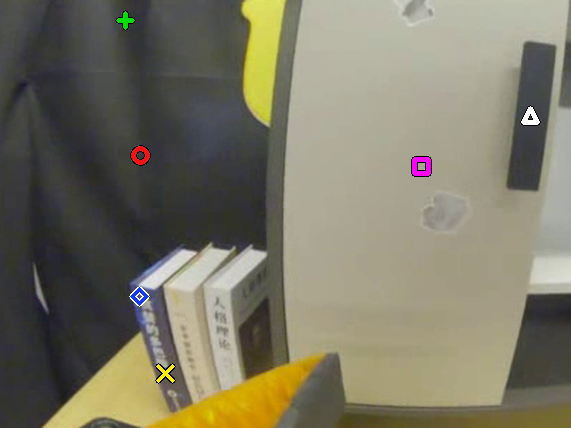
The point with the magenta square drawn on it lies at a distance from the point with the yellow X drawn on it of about 52 centimeters.
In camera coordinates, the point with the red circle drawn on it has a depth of 99 centimeters.
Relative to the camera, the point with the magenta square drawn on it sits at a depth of 42 centimeters.
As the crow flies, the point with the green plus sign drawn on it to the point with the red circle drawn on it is 34 centimeters.
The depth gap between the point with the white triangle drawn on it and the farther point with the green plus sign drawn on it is 57 centimeters.
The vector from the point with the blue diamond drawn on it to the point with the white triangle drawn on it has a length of 54 centimeters.
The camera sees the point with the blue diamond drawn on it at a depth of 60 centimeters.
